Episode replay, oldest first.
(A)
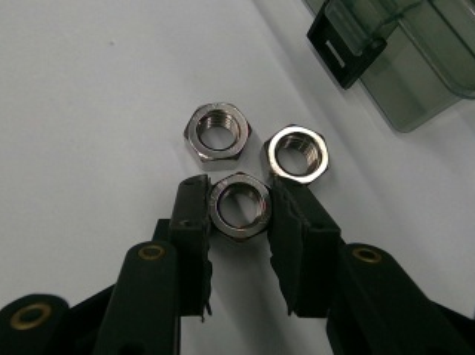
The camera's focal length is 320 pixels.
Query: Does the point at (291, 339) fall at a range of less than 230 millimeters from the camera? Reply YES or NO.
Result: YES
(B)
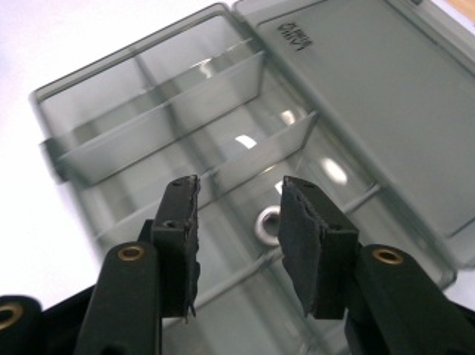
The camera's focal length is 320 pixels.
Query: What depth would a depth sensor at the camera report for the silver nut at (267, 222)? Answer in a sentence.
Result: Along the camera's viewing axis, the silver nut at (267, 222) is 187 millimeters out.
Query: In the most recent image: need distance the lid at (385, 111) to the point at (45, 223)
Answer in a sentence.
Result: As the crow flies, the lid at (385, 111) to the point at (45, 223) is 229 millimeters.
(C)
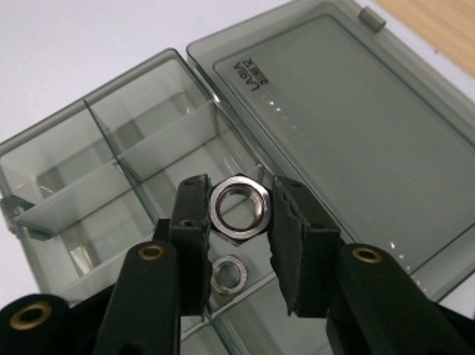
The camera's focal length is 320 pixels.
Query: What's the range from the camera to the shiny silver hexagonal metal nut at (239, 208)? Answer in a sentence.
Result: Judging by eye, the shiny silver hexagonal metal nut at (239, 208) is 199 millimeters from the camera.
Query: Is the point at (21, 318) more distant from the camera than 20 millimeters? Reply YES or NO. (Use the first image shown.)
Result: YES
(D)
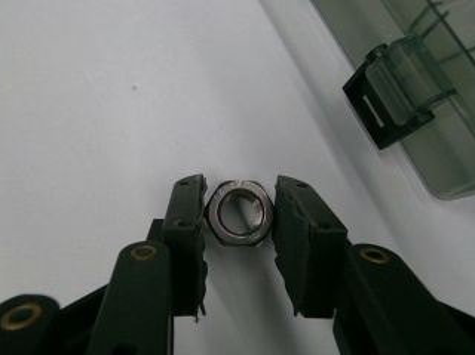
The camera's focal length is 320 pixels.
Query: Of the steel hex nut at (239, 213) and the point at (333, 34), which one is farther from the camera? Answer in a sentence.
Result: Between the point at (333, 34) and the steel hex nut at (239, 213), the one lying at greater depth is the point at (333, 34).
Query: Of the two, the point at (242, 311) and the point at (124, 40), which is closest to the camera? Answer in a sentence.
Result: Of the point at (242, 311) and the point at (124, 40), the one in front from the camera's view is the point at (242, 311).
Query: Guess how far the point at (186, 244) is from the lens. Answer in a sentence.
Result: Relative to the camera, the point at (186, 244) sits at a depth of 68 millimeters.
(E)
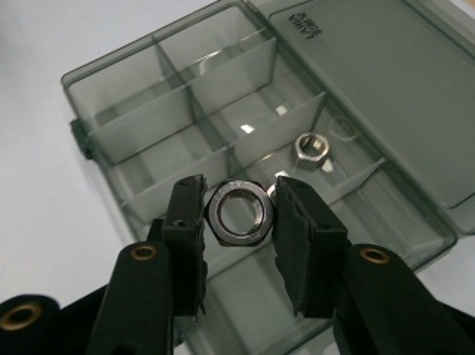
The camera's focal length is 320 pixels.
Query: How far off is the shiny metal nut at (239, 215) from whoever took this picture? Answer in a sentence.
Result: Along the camera's viewing axis, the shiny metal nut at (239, 215) is 199 millimeters out.
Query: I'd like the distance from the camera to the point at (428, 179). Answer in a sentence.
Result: The distance between the camera and the point at (428, 179) comes out to 206 millimeters.
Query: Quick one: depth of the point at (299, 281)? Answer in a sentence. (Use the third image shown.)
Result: In camera coordinates, the point at (299, 281) has a depth of 77 millimeters.
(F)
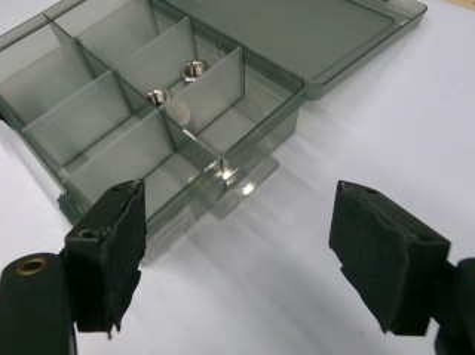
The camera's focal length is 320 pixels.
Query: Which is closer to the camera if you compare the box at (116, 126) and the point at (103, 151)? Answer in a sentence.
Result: The box at (116, 126) and the point at (103, 151) differ in depth, and the closer of them is the point at (103, 151).
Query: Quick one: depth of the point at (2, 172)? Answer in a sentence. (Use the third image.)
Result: Seen from the camera, the point at (2, 172) lies at a depth of 175 millimeters.
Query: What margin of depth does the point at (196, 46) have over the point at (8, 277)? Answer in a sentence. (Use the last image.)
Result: The point at (196, 46) is more remote from the camera than the point at (8, 277) by 173 millimeters.
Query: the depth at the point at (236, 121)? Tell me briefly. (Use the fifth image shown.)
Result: The point at (236, 121) is at a depth of 225 millimeters.
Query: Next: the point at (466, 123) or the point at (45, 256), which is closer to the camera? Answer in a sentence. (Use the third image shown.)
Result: Of the point at (466, 123) and the point at (45, 256), the one in front from the camera's view is the point at (45, 256).
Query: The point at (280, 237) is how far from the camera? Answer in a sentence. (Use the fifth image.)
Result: Looking through the camera, the point at (280, 237) is about 91 millimeters away.
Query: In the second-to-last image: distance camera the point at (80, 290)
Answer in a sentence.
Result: In camera coordinates, the point at (80, 290) has a depth of 185 millimeters.
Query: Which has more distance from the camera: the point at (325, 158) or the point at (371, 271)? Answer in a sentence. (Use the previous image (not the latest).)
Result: Given the point at (371, 271) and the point at (325, 158), the farther one from the lens is the point at (325, 158).
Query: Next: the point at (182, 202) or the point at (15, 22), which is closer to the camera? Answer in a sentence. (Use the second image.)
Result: Of the point at (182, 202) and the point at (15, 22), nearest the camera position is the point at (182, 202).
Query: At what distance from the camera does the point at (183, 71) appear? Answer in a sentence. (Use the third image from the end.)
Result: Relative to the camera, the point at (183, 71) sits at a depth of 125 millimeters.
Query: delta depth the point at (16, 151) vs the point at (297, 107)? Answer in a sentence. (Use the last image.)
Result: The distance from the camera to the point at (16, 151) exceeds that to the point at (297, 107) by 40 millimeters.
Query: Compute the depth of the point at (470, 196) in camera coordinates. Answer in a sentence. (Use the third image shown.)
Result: The point at (470, 196) has a depth from the camera of 204 millimeters.
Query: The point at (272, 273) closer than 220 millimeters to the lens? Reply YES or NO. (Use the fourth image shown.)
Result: YES
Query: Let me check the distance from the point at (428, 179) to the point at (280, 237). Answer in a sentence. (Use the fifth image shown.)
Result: In the real scene, the point at (428, 179) and the point at (280, 237) are separated by 155 millimeters, point to point.
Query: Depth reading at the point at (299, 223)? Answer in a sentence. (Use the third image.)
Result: The point at (299, 223) lies at roughly 79 millimeters from the camera.
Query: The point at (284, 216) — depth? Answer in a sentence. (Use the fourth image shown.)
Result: Looking through the camera, the point at (284, 216) is about 84 millimeters away.
